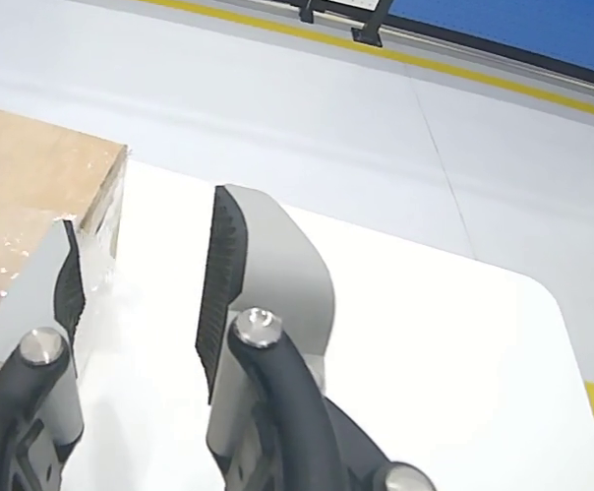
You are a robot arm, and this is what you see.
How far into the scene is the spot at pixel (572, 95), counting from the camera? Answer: The depth is 2.438 m.
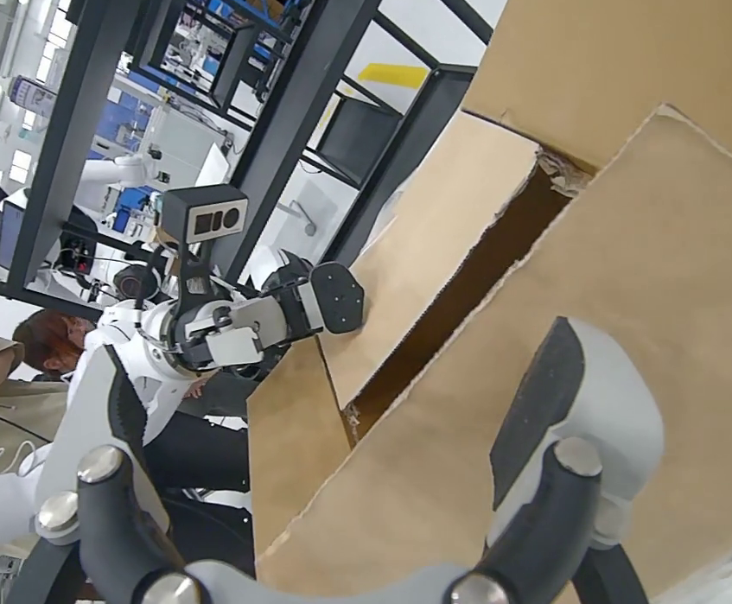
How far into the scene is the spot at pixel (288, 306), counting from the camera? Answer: The depth is 0.343 m.
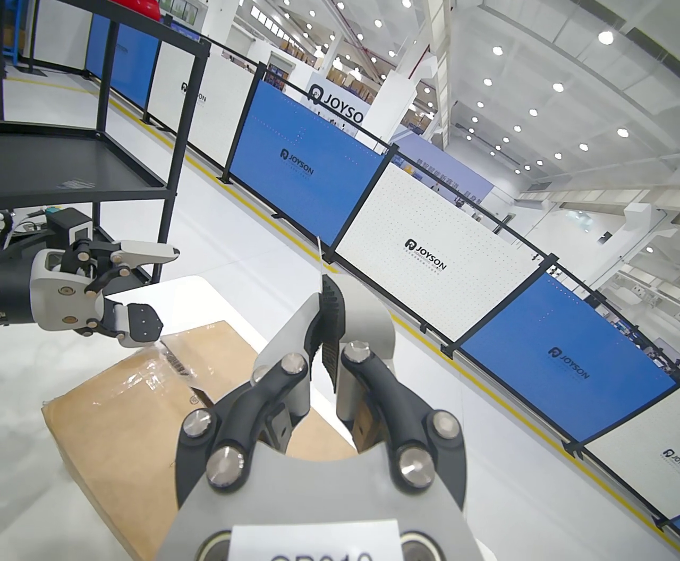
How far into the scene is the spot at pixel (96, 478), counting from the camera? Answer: The depth is 0.214 m.
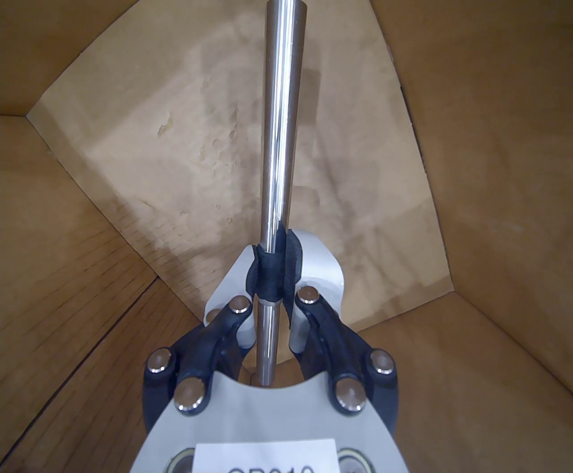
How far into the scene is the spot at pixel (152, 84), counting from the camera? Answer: The depth is 0.130 m.
